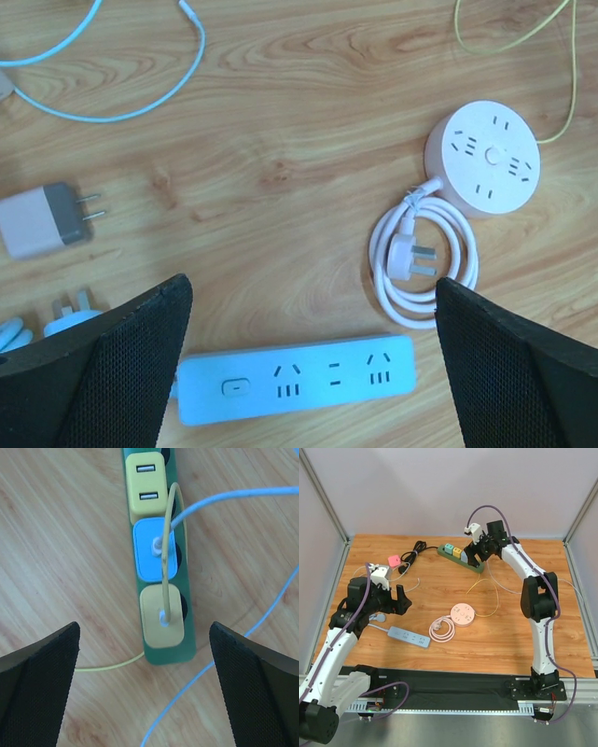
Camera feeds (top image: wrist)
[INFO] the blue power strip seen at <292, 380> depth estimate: 29.2cm.
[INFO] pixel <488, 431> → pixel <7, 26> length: 37.9cm.
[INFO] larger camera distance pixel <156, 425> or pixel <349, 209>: Pixel <349, 209>.
